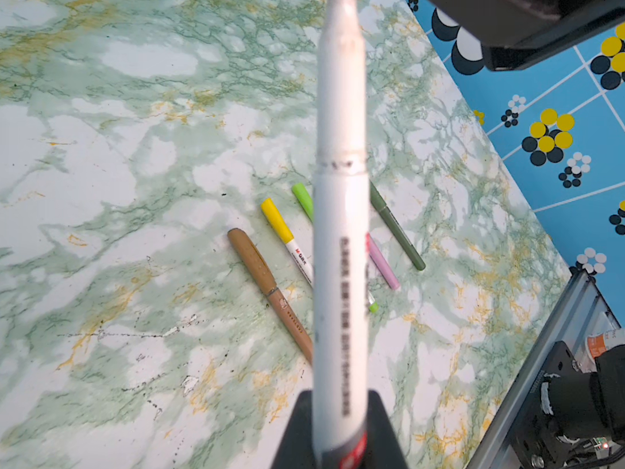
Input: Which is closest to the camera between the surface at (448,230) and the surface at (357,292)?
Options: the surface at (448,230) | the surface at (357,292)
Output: the surface at (357,292)
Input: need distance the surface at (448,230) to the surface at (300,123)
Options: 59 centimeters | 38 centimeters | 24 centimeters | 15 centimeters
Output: 24 centimeters
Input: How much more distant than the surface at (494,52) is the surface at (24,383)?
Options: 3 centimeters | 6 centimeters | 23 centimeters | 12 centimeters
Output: 12 centimeters
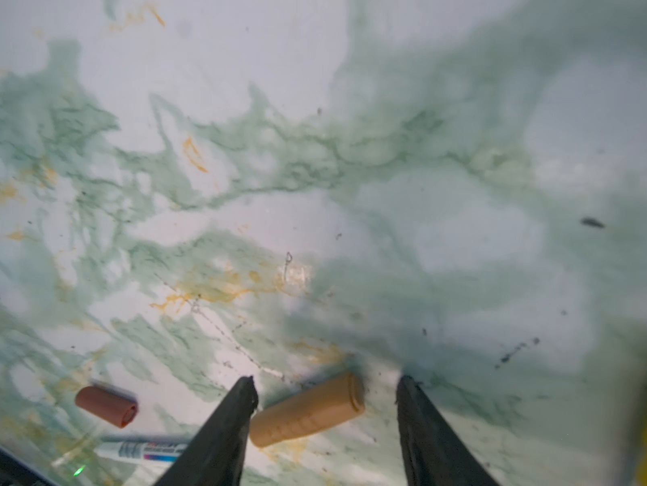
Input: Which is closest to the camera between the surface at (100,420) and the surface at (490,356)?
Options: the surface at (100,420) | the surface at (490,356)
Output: the surface at (490,356)
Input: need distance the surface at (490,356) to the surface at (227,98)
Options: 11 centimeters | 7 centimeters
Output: 11 centimeters
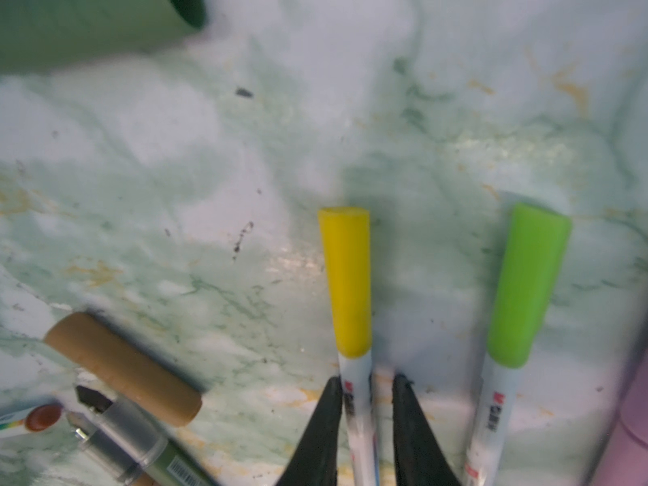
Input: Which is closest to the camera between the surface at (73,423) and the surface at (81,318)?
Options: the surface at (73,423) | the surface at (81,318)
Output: the surface at (81,318)
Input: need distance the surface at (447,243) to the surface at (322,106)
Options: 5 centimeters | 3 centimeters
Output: 5 centimeters
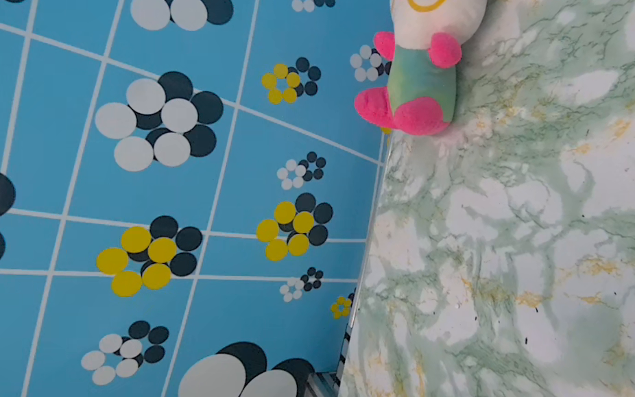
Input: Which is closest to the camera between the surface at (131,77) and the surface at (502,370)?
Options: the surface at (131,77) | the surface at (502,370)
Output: the surface at (502,370)
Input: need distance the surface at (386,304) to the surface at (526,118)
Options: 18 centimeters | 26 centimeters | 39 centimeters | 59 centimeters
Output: 26 centimeters
